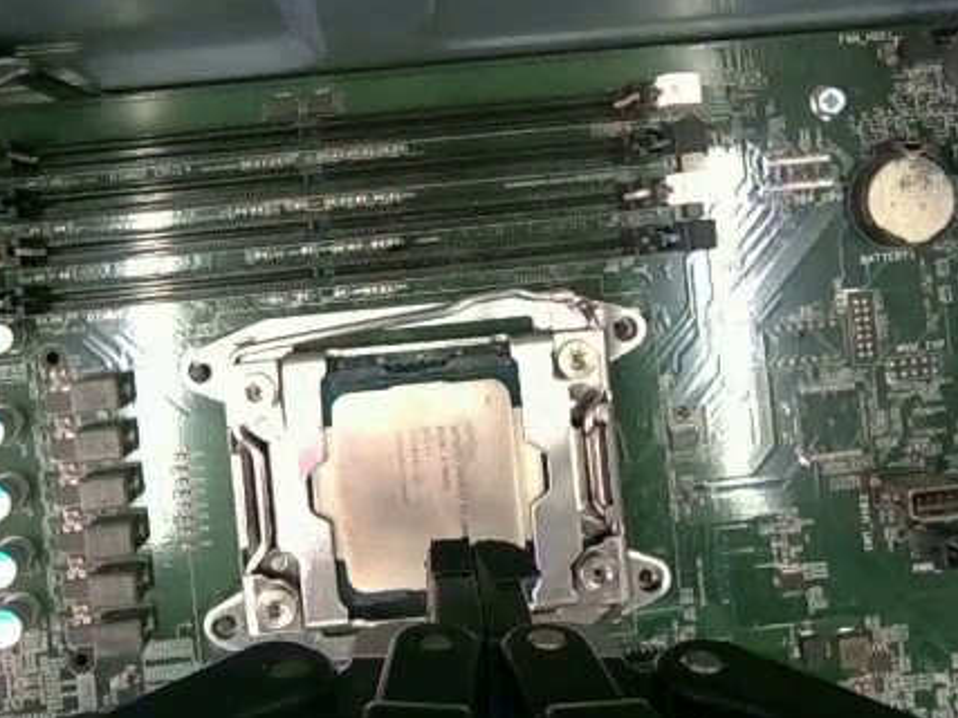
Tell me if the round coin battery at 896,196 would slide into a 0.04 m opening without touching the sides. Yes
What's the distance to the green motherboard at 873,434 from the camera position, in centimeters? 20.1 cm
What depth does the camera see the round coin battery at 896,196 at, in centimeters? 19.6 cm
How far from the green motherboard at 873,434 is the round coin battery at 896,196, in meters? 0.054 m
